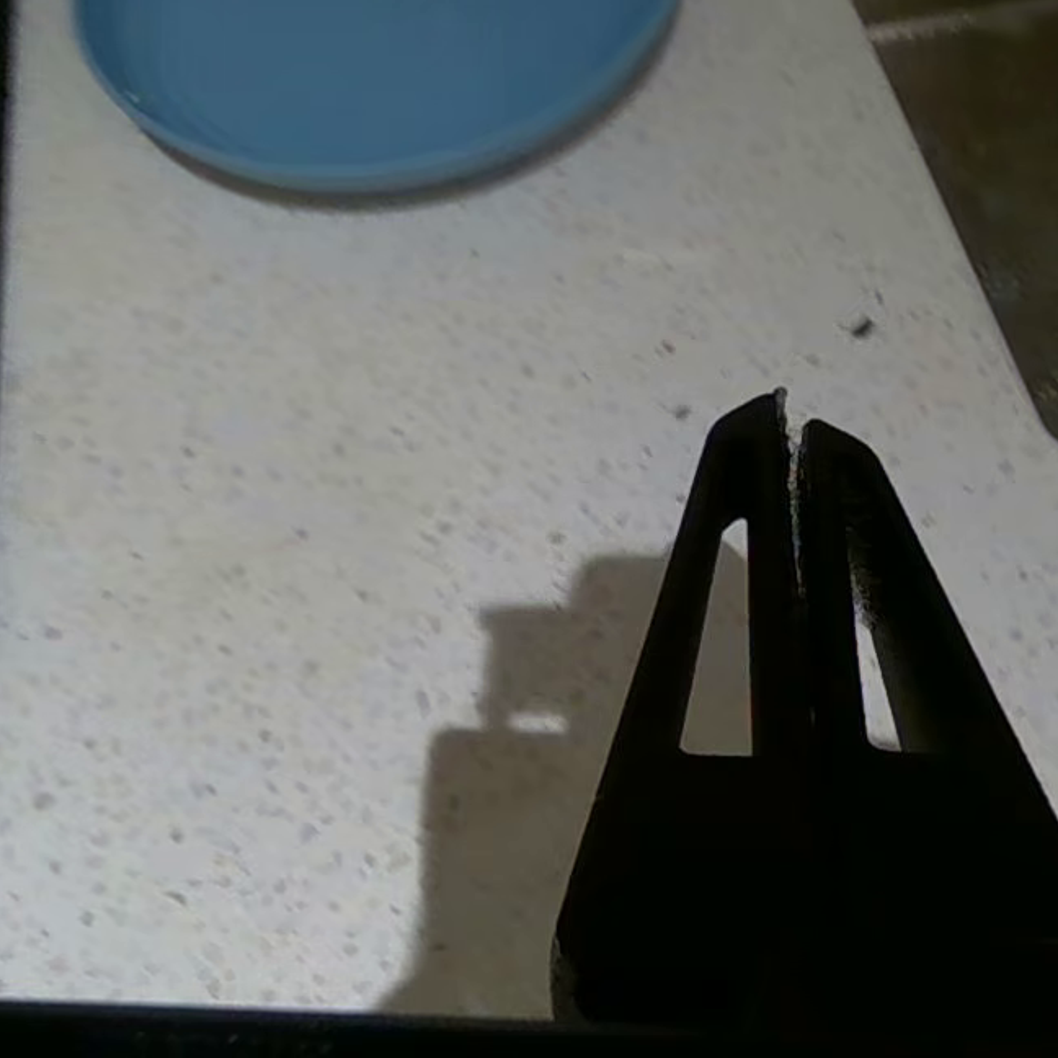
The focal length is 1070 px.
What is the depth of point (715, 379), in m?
0.31
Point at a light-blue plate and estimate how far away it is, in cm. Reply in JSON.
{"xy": [353, 35], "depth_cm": 36.4}
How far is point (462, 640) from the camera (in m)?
0.28
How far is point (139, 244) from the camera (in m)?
0.33
